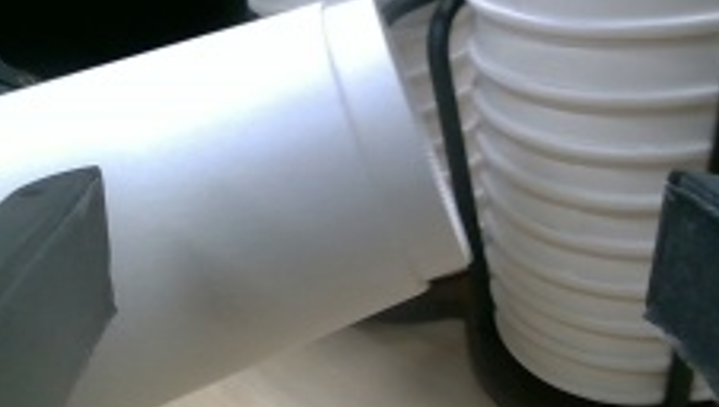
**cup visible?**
yes

